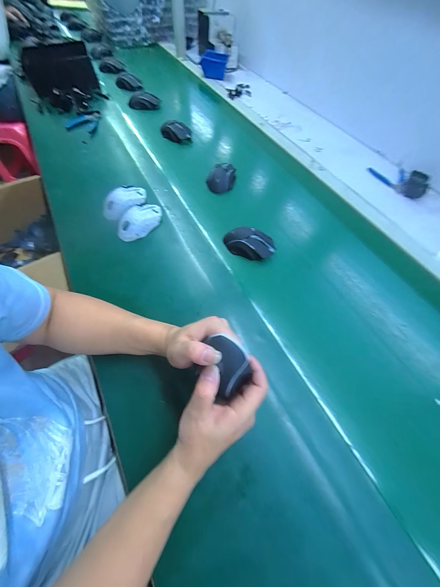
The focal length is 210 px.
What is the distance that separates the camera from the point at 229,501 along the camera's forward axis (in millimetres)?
279

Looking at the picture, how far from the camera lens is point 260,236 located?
468mm

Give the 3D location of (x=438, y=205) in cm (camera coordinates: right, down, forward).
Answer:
(62.1, -25.1, 59.9)

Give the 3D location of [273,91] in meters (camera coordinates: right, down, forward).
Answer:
(0.236, -0.883, 0.921)

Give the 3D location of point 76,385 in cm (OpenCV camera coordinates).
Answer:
(-27.0, 17.4, 39.6)

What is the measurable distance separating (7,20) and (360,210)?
5.968ft

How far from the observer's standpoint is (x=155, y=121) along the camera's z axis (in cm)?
74.2

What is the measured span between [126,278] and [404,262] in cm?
63.9

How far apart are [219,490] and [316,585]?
0.491 feet

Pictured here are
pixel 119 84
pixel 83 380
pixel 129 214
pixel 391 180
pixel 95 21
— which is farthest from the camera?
pixel 95 21

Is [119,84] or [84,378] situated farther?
[119,84]

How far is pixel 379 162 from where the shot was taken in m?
0.684

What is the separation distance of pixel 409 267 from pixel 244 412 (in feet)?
1.752

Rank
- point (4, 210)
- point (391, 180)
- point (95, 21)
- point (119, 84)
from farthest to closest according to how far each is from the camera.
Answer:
1. point (95, 21)
2. point (119, 84)
3. point (4, 210)
4. point (391, 180)

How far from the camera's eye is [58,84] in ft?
2.508

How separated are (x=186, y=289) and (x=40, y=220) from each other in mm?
746

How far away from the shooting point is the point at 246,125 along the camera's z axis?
75.7 centimetres

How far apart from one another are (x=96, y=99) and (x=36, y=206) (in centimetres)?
45.0

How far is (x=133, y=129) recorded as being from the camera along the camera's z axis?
725mm

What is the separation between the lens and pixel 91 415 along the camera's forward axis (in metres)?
0.367

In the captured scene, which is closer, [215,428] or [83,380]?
[215,428]

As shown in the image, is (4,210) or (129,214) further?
(4,210)

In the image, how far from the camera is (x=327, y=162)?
2.219ft
